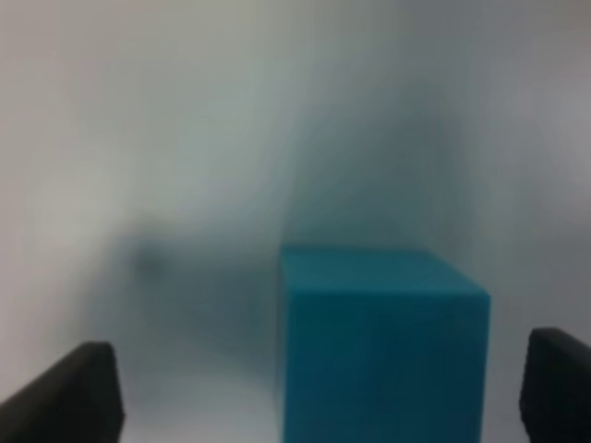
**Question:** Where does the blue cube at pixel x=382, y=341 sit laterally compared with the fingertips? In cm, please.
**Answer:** Right by 1.4 centimeters.

